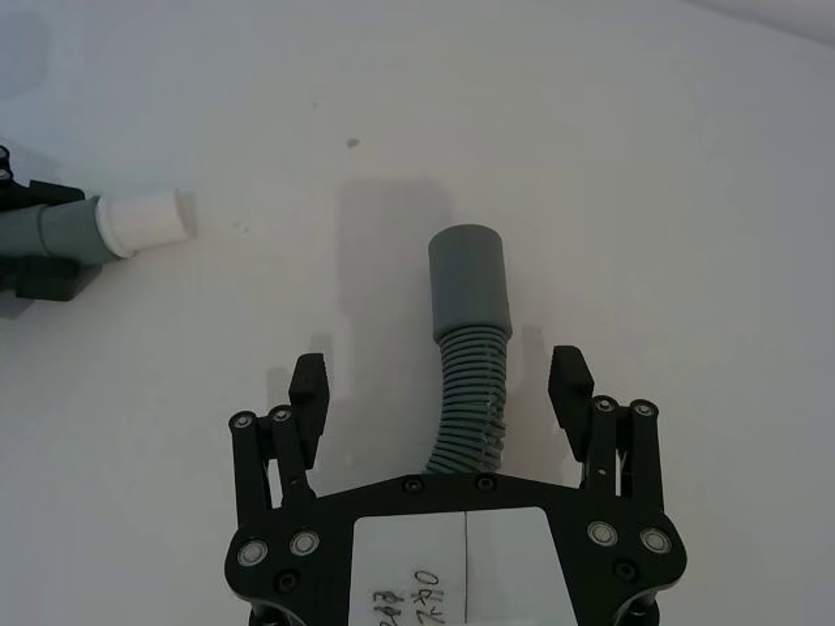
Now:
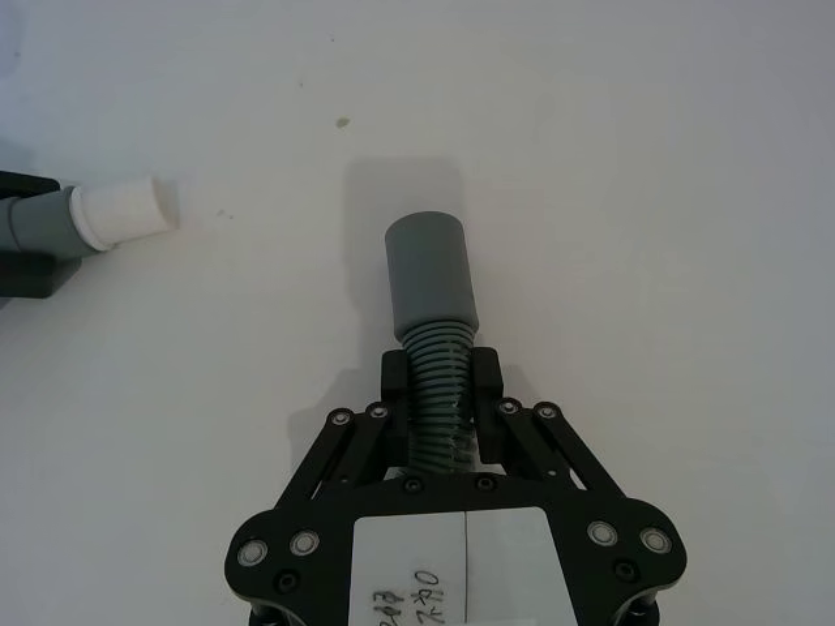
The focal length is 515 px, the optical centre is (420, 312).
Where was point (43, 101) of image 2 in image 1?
[68, 114]
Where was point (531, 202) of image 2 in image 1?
[530, 222]
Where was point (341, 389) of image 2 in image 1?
[349, 393]
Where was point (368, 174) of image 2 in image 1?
[377, 191]
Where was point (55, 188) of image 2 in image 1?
[80, 197]
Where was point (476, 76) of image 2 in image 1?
[480, 103]
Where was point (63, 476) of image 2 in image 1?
[80, 472]
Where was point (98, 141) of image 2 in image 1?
[120, 154]
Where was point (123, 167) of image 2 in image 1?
[143, 179]
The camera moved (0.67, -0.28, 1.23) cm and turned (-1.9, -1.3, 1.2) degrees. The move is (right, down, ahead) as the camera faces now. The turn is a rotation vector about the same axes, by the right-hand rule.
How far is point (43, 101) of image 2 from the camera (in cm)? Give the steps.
In image 1: (68, 114)
Lens distortion: small
With the camera's turn undone = (68, 114) rotated by (1.9, 1.3, -1.2) degrees = (76, 105)
Disparity in x = 76 - 43 = 33 px
Pixels from centre = 76 - 420 = -344 px
Depth = (focal length * move right - pixels from centre * move ahead) / disparity = (515 * 0.67 - (-344) * 1.23) / 33 = (345.05 - (-423.12)) / 33 = 768.17 / 33 = 23.3 cm
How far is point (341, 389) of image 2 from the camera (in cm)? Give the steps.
In image 1: (349, 393)
Lens distortion: small
With the camera's turn undone = (349, 393) rotated by (1.9, 1.3, -1.2) degrees = (363, 377)
Disparity in x = 363 - 341 = 22 px
Pixels from centre = 363 - 420 = -57 px
Depth = (focal length * move right - pixels from centre * move ahead) / disparity = (515 * 0.67 - (-57) * 1.23) / 22 = (345.05 - (-70.11)) / 22 = 415.16 / 22 = 18.9 cm
